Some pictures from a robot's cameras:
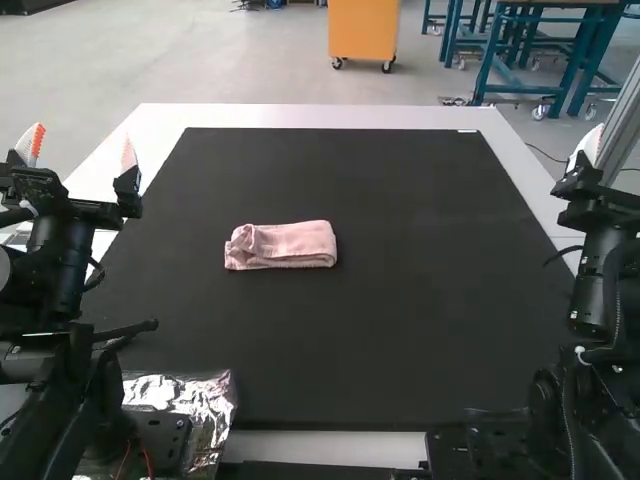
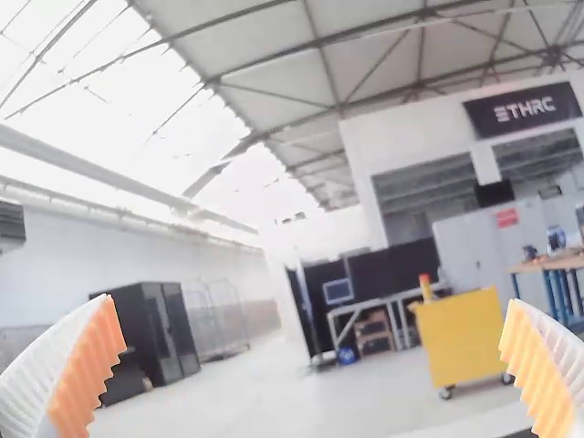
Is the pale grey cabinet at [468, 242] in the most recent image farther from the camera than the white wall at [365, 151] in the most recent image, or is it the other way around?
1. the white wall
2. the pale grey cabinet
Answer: 1
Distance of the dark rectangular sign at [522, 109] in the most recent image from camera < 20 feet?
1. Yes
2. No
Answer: 2
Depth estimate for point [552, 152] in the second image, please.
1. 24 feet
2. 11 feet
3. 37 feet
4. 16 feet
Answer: 1
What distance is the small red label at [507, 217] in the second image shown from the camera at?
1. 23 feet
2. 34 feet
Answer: 1
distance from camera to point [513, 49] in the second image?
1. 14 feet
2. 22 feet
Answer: 2
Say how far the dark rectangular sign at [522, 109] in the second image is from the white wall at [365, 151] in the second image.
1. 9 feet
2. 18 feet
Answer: 1
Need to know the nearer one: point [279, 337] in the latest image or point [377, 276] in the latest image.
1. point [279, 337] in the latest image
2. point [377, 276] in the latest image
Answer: 2
